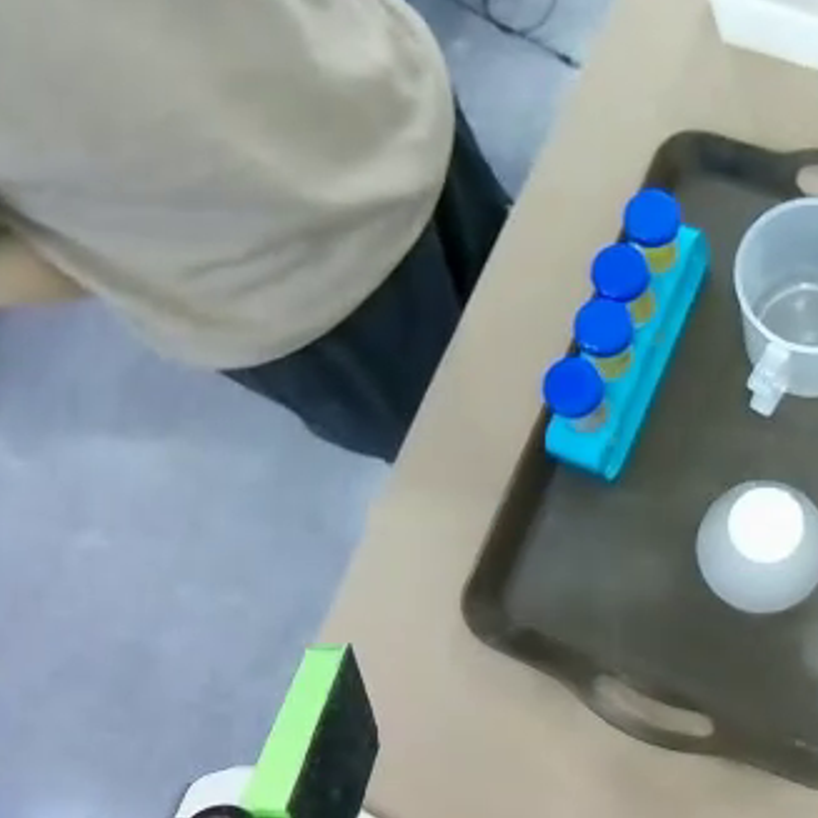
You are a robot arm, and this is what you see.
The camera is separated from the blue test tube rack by 56.3cm.
